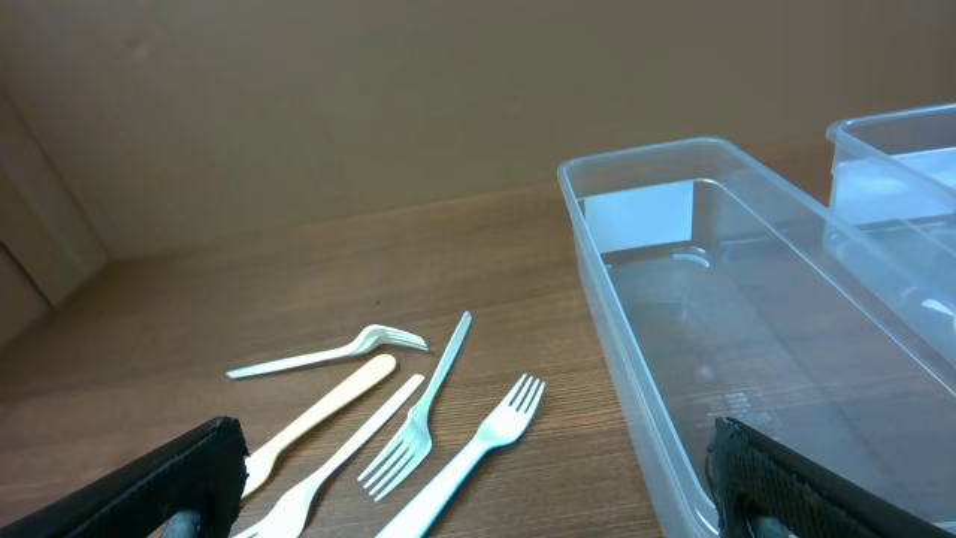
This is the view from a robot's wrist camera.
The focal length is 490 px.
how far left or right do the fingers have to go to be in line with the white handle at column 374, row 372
Left 79 millimetres.
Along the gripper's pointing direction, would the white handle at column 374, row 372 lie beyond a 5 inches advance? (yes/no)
Yes.
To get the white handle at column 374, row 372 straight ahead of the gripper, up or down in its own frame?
Down.
